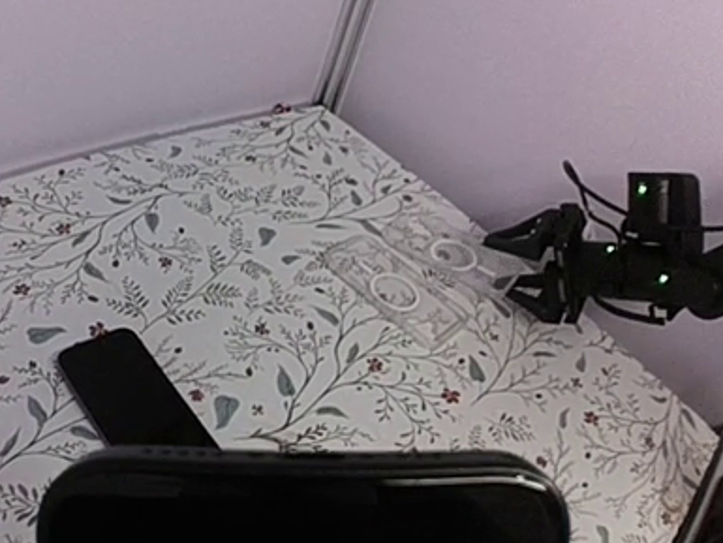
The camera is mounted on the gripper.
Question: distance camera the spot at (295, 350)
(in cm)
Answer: 55.1 centimetres, roughly.

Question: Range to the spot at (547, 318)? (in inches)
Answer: About 26.2 inches from the camera.

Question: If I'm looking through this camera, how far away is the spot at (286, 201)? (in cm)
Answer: Approximately 71.0 centimetres.

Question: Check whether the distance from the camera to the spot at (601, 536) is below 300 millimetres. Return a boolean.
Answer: False

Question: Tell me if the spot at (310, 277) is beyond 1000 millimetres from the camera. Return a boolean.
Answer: False

